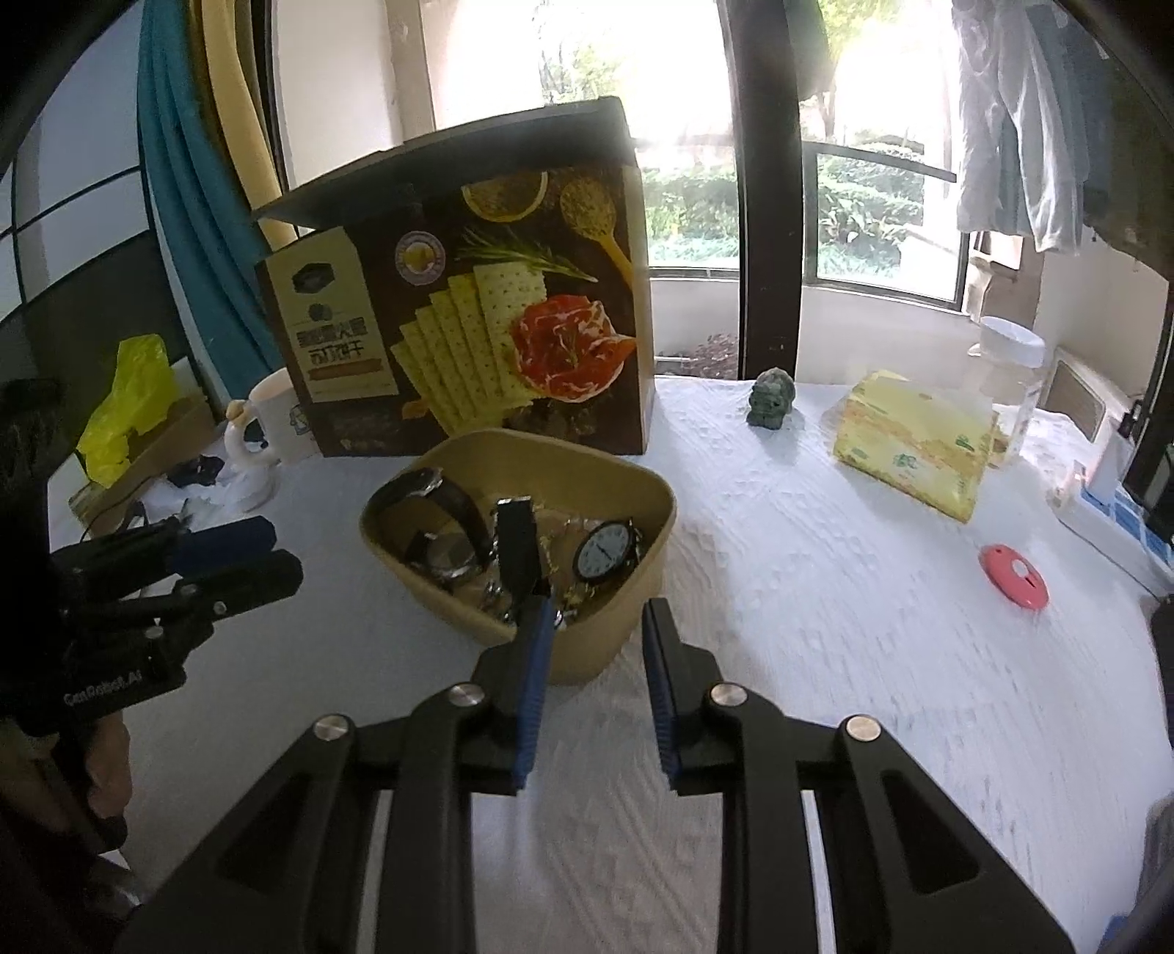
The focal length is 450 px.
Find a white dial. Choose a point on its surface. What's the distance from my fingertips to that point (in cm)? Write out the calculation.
Where the fingertips would meet: at (597, 615), depth ≈ 12.9 cm
White dial: at (601, 555), depth ≈ 24.1 cm
Forward = object depth − fingertip depth = 24.1 − 12.9 = 11.2 cm
Right of the fingertips ≈ 0.3 cm
Down from the fingertips ≈ -0.2 cm
Distance = √(forward² + right² + down²) = √(11.2² + 0.3² + (-0.2)²) = 11.2 cm
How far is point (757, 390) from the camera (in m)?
0.34
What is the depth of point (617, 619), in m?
0.18
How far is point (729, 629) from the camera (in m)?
0.21
